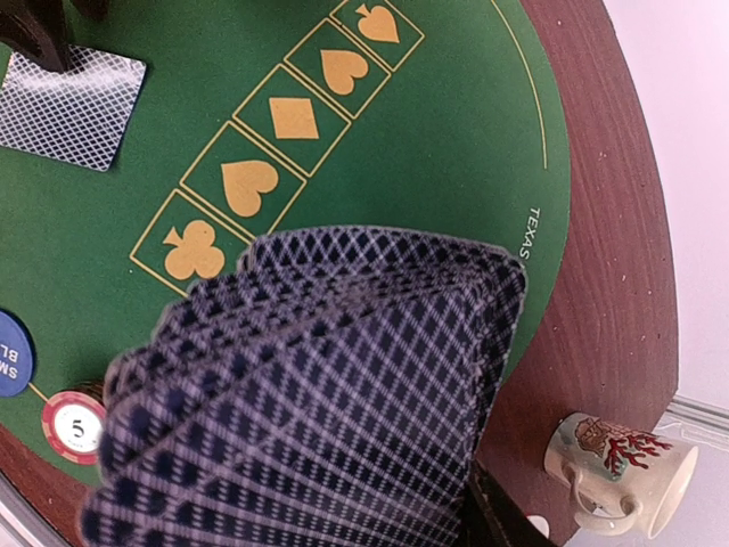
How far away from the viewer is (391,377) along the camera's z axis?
0.061 meters

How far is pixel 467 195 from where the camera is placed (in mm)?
256

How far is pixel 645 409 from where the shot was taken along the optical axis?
0.447 metres

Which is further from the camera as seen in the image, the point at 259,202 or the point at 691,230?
the point at 691,230

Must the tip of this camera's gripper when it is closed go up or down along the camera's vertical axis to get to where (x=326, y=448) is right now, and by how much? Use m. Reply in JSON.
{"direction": "up", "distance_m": 0.026}

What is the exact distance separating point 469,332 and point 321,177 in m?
0.163

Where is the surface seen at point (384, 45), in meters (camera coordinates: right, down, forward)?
(0.009, -0.144, 0.219)

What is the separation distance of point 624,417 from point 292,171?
19.81 inches

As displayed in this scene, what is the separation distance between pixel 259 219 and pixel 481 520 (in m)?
0.174

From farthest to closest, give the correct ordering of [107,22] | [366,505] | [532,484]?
[532,484] > [107,22] > [366,505]

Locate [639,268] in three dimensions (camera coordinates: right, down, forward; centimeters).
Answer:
(32.3, -0.2, 38.6)

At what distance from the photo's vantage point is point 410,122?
23.2 cm

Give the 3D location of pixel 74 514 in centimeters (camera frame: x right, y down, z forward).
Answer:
(-18.4, 15.2, 15.7)

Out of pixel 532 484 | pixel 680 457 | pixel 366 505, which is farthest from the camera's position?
pixel 532 484

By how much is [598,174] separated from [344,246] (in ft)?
1.171

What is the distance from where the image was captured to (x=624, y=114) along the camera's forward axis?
1.166ft

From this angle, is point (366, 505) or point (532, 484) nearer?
point (366, 505)

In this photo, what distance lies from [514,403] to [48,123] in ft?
1.237

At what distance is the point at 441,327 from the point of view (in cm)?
6.4

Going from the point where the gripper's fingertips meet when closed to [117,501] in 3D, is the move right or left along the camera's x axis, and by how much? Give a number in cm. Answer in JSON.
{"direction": "left", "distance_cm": 3.7}

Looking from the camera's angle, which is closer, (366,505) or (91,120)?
(366,505)

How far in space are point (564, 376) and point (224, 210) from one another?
0.326 m

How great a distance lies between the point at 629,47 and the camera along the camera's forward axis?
1.149 feet

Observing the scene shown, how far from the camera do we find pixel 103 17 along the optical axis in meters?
0.145

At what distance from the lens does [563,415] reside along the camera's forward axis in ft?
1.111

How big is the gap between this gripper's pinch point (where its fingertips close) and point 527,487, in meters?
0.330

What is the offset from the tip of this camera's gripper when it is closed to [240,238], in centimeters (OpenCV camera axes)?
(-6.9, -7.1, 10.3)
